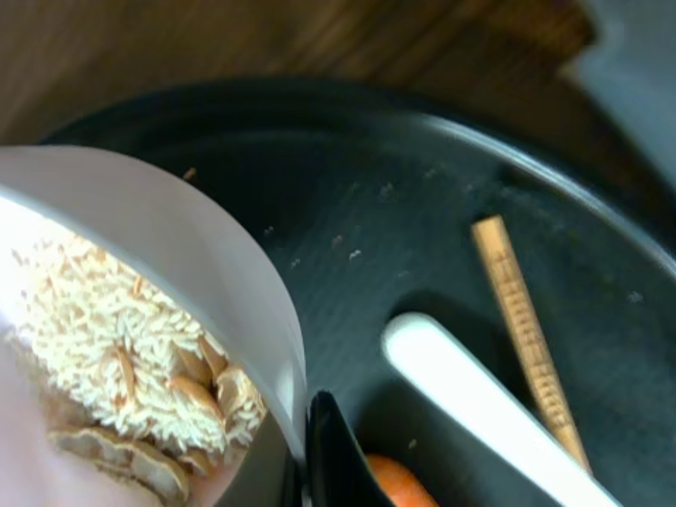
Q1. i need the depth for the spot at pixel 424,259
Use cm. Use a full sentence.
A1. The spot at pixel 424,259 has a depth from the camera of 16.0 cm.

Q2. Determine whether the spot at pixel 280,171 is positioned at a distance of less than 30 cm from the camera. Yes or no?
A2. yes

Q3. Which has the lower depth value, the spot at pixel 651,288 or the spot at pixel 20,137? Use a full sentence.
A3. In the comparison between the spot at pixel 651,288 and the spot at pixel 20,137, the closer to the camera is the spot at pixel 651,288.

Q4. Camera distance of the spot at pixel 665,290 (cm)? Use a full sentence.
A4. The spot at pixel 665,290 lies at roughly 14.4 cm from the camera.

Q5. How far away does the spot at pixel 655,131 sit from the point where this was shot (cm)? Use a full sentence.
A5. The spot at pixel 655,131 sits 13.8 cm from the camera.

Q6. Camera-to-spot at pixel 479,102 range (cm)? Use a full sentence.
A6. The estimated depth of the spot at pixel 479,102 from the camera is 14.6 cm.

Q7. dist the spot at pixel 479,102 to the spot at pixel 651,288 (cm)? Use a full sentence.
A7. The distance separating the spot at pixel 479,102 and the spot at pixel 651,288 is roughly 7.8 cm.

